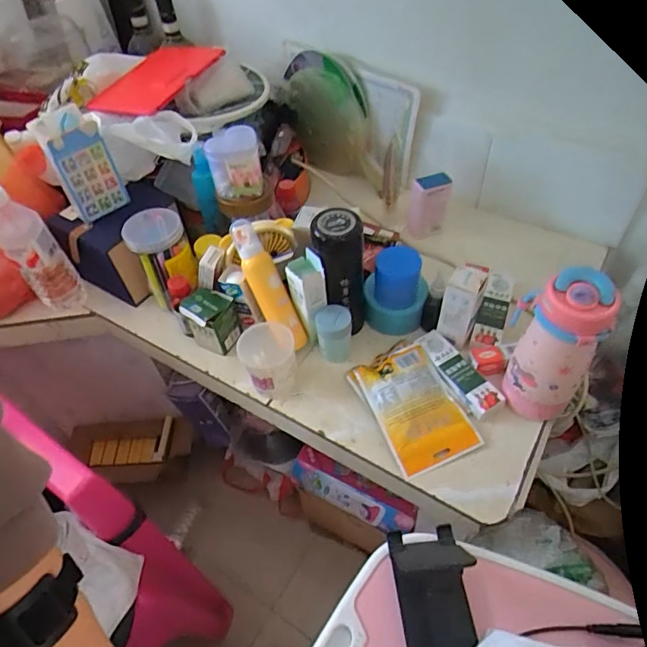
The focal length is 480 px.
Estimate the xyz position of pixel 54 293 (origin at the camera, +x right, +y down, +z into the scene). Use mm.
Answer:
(-438, -49, 777)

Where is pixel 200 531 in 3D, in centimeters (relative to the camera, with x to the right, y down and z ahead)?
(-29.1, 49.5, 113.6)

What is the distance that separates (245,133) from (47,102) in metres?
0.390

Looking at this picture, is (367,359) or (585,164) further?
(585,164)

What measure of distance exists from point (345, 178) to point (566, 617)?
788 mm

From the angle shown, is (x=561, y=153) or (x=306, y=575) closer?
(x=561, y=153)

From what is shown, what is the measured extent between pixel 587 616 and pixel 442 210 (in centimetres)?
61.2

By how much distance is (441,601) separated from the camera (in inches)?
16.25

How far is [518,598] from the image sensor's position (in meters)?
0.454

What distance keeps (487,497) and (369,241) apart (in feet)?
1.445

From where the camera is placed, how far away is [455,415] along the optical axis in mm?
626

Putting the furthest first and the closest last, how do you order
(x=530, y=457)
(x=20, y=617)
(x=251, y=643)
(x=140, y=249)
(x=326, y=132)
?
1. (x=251, y=643)
2. (x=326, y=132)
3. (x=140, y=249)
4. (x=530, y=457)
5. (x=20, y=617)

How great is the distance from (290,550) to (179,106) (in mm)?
947

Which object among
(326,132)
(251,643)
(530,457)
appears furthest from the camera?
(251,643)

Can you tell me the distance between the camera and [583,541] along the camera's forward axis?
78.2 cm

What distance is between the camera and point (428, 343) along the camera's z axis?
0.692 m

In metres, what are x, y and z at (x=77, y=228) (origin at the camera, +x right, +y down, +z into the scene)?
(-0.378, -0.145, 0.735)

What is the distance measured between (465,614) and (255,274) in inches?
18.31

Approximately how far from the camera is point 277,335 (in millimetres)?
666

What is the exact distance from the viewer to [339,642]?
454 mm

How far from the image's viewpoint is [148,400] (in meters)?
1.123

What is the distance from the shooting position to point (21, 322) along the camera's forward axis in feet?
2.616
